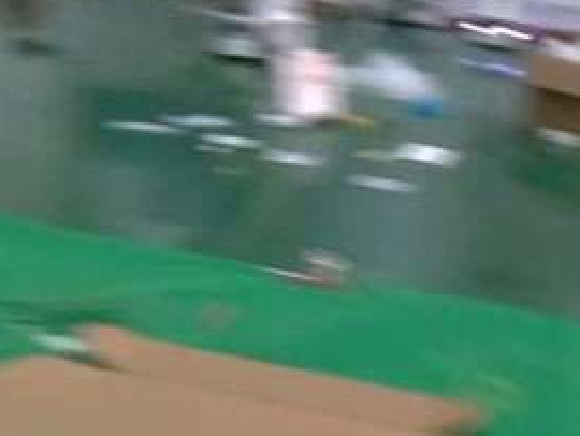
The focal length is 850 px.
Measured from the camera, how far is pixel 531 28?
5.016m

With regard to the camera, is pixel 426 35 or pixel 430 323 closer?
pixel 430 323

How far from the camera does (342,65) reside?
4.740 m

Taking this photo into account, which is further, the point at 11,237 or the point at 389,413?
the point at 11,237

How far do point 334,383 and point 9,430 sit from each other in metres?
0.241

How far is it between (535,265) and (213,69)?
2689 millimetres

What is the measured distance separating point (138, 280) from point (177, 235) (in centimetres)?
208.5

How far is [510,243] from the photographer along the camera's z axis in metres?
2.964

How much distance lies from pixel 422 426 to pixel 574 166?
351.2cm

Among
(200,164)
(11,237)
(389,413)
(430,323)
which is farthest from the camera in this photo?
(200,164)

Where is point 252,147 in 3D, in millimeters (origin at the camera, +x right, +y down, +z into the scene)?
(-151, -306, 3789)

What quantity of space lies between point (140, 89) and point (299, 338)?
3960 millimetres

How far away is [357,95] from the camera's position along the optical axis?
4.484 m

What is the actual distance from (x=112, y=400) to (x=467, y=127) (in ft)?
12.733

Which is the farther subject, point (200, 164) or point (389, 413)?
point (200, 164)

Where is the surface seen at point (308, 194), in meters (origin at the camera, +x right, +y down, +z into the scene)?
(0.079, -0.090, 3.329)

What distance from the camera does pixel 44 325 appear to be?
2.328 ft

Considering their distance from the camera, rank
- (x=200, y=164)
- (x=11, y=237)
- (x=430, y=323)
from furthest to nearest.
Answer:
(x=200, y=164) > (x=11, y=237) > (x=430, y=323)

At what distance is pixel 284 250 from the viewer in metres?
2.812

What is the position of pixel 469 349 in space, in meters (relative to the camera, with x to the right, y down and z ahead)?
(0.154, 0.113, 0.711)

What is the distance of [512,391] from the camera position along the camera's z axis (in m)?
0.647

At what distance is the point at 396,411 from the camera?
611 millimetres

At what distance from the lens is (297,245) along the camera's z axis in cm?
283.6
